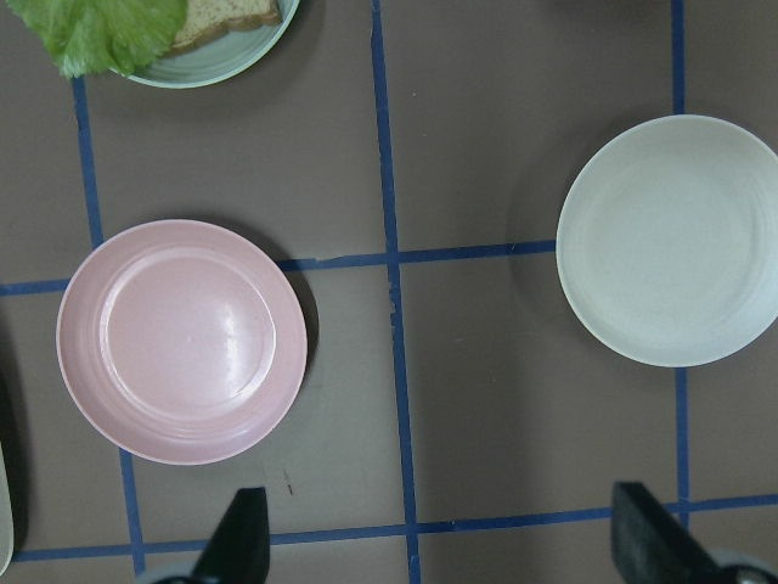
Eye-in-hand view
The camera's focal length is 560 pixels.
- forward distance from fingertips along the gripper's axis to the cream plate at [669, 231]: 32.0 cm
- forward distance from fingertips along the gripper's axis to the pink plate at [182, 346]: 32.5 cm
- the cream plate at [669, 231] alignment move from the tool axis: Right 22.0 cm, up 7.6 cm
